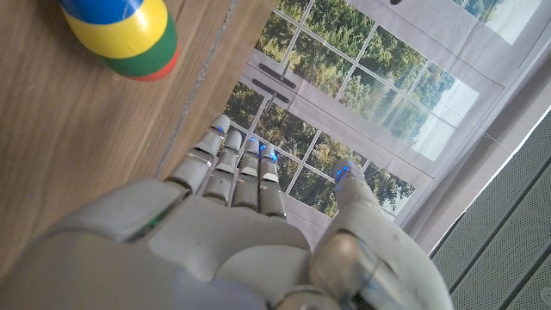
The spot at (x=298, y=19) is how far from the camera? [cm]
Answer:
55.8 cm or so.
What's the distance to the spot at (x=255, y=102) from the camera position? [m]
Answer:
0.594 m.
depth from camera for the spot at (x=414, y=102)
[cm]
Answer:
It's 60.8 cm away.
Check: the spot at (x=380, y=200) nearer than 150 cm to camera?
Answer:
yes
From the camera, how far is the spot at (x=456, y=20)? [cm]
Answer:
Looks like 56.1 cm.
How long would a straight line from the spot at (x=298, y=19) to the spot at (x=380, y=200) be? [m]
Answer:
They're about 0.600 m apart.
